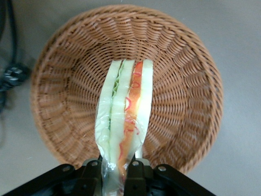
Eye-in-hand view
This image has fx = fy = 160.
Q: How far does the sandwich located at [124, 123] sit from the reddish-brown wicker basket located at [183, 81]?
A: 15.7 centimetres
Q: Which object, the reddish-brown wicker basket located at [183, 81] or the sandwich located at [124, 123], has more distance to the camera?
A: the reddish-brown wicker basket
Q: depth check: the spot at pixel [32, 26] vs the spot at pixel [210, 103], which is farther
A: the spot at pixel [32, 26]
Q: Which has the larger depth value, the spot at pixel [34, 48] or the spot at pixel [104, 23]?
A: the spot at pixel [34, 48]
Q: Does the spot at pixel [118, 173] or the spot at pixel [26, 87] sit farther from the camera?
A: the spot at pixel [26, 87]
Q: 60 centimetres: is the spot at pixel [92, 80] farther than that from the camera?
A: no
